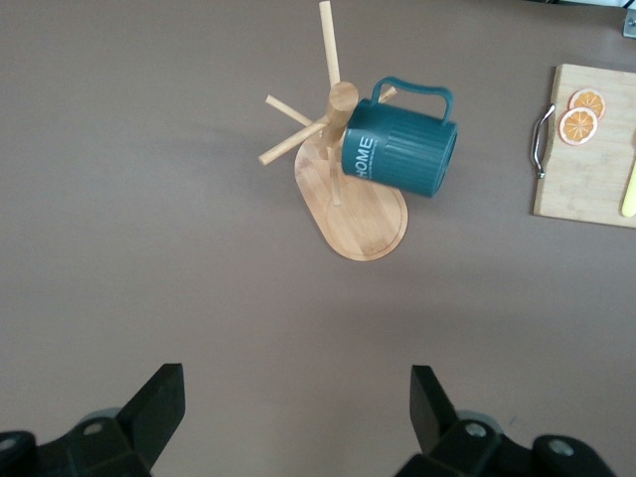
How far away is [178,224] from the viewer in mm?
600

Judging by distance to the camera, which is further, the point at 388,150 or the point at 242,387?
the point at 242,387

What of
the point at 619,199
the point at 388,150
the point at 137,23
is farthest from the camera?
the point at 619,199

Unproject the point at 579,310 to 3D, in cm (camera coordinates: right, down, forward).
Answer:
(43.5, 11.4, 64.2)

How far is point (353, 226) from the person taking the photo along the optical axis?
0.603 meters

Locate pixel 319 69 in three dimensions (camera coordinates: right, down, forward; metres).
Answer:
(-0.002, -0.269, 0.594)

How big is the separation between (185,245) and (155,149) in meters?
0.155

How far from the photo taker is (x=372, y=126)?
1.067 feet

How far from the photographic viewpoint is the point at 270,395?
2.057ft

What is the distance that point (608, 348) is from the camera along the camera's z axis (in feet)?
2.130

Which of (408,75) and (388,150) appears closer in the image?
(388,150)

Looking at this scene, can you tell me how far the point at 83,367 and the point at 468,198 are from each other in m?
0.672

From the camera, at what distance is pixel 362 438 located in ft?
2.099

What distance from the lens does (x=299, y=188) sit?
60.3 centimetres

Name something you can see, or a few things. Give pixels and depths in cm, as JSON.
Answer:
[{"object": "cup", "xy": [397, 149], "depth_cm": 32.2}, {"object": "rack", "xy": [363, 214], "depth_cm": 60.3}]

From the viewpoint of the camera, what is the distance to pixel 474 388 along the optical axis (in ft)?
2.107

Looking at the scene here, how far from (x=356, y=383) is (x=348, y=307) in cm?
12.7

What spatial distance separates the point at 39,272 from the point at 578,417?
919 mm
